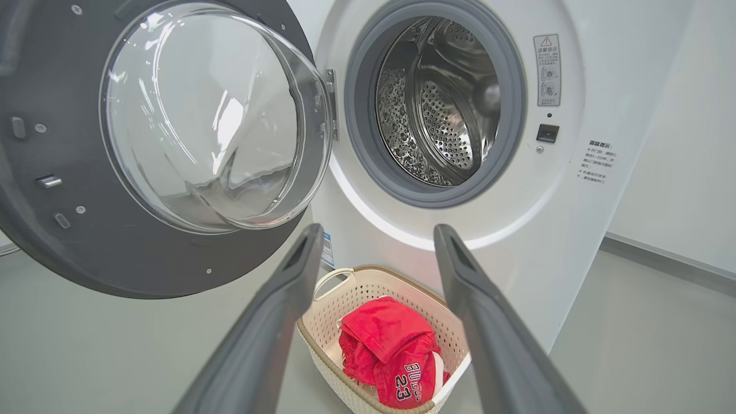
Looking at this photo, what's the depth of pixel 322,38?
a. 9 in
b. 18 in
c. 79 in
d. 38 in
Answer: b.
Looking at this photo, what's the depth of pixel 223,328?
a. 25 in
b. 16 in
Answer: a.
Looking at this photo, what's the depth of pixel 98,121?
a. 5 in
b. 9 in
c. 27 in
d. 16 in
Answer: b.
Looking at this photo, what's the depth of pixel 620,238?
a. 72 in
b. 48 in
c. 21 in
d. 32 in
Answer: d.
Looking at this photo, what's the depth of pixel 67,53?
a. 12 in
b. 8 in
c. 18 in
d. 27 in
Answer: b.
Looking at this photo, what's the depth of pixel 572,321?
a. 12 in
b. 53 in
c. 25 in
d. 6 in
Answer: c.
